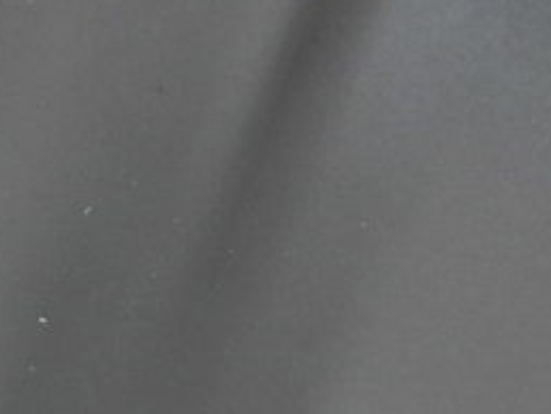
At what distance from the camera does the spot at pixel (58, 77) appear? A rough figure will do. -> 0.32 metres.
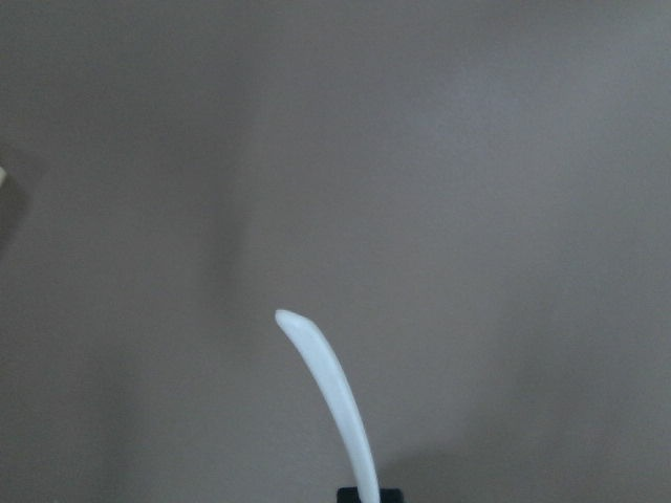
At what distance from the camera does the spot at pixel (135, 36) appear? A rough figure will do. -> 0.23 metres.
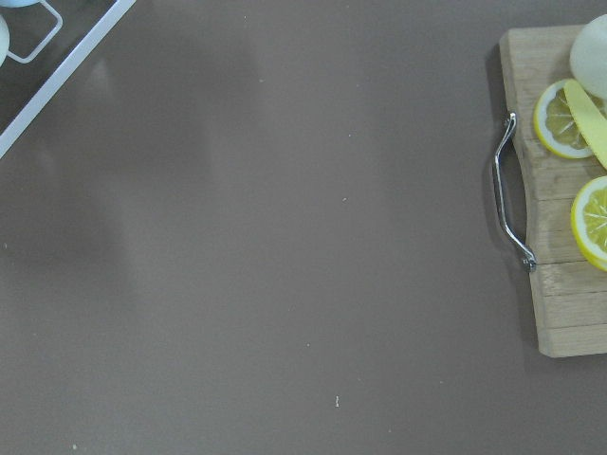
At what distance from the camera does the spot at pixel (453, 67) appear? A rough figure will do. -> 0.34 metres.
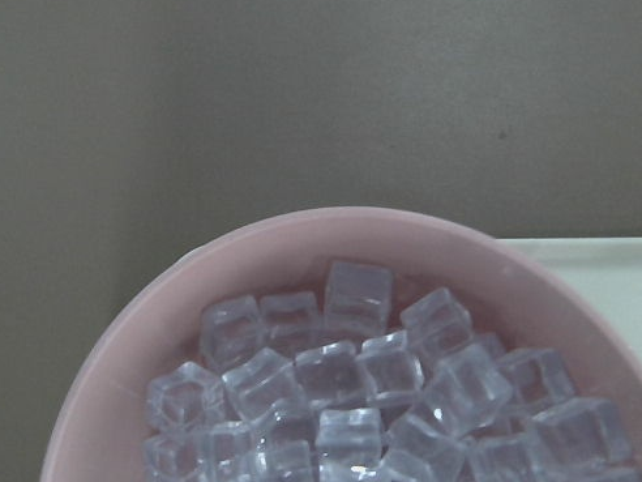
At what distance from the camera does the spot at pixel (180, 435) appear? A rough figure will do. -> 0.23 metres.
